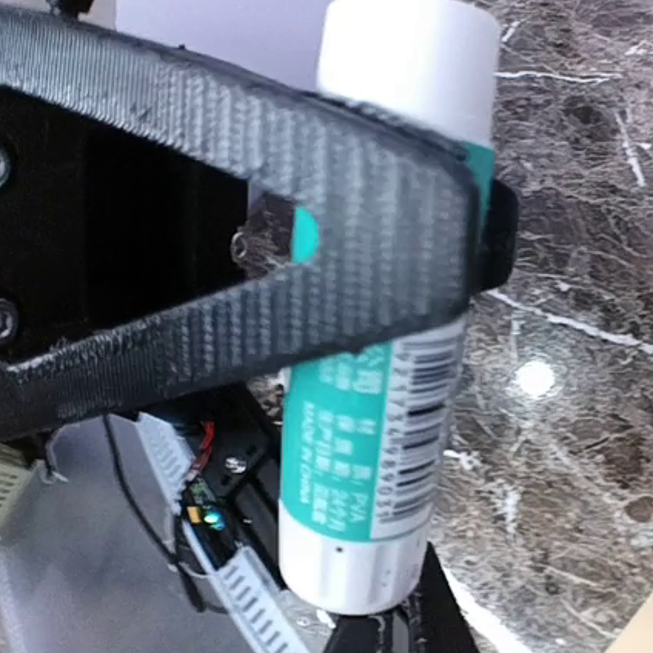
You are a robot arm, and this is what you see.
fingertips to the white cap at (415,54): 1 mm right, 88 mm up and 3 mm back
